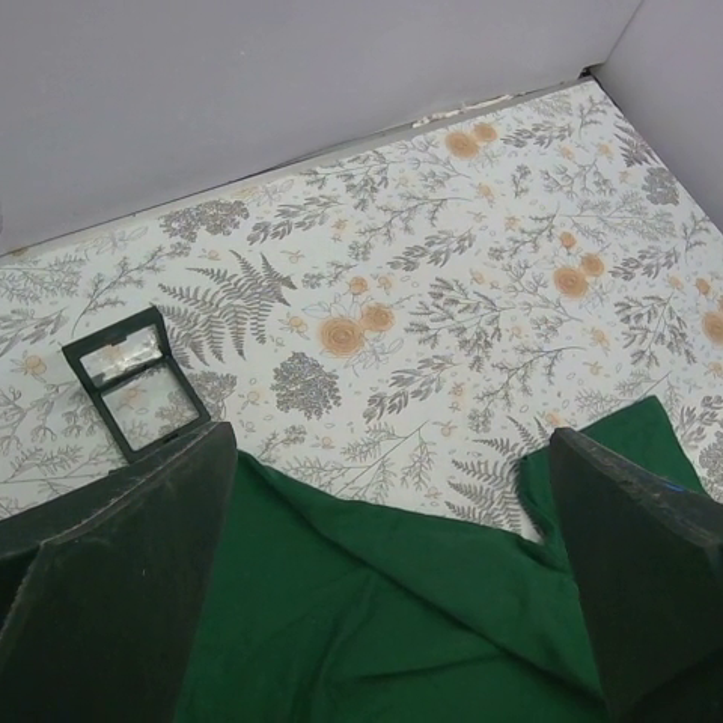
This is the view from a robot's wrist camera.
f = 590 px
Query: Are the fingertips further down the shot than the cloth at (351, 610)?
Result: no
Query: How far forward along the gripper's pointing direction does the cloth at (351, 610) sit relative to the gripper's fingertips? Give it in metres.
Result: roughly 0.059 m
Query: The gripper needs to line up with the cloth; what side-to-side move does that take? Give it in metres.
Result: left: 0.031 m
